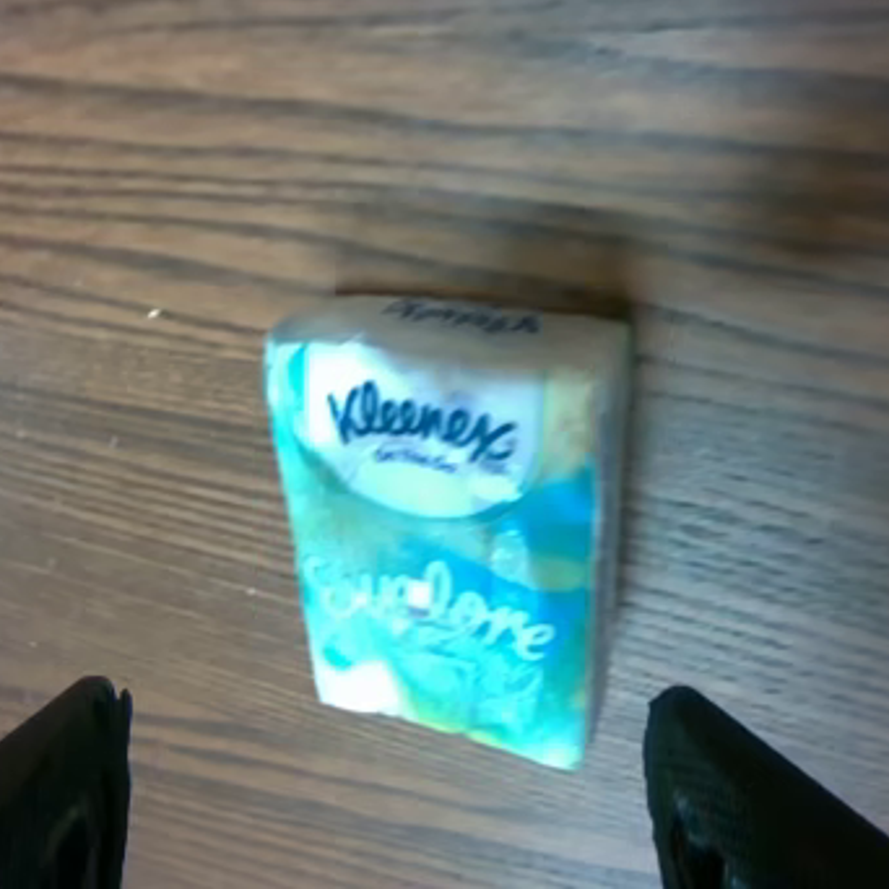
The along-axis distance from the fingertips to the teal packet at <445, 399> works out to 1.5 in.
